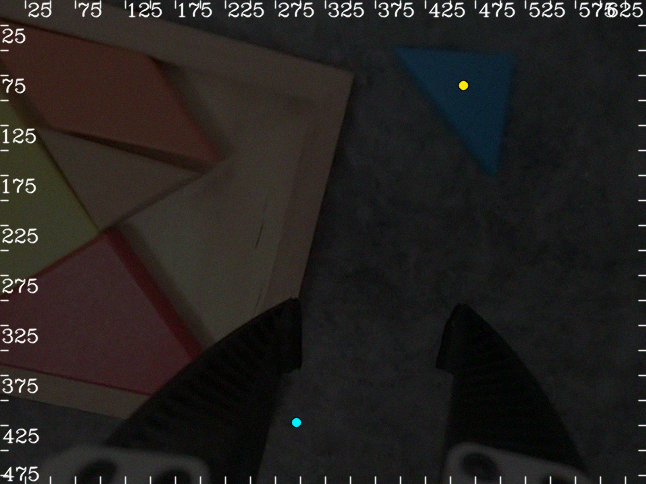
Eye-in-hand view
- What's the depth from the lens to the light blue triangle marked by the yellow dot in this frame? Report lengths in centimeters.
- The estimated depth of the light blue triangle marked by the yellow dot from the camera is 13.4cm.
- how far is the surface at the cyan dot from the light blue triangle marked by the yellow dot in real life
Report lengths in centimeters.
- The estimated distance from the surface at the cyan dot to the light blue triangle marked by the yellow dot is 12.3cm.
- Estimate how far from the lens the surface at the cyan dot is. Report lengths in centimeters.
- Relative to the camera, the surface at the cyan dot sits at a depth of 15.9cm.
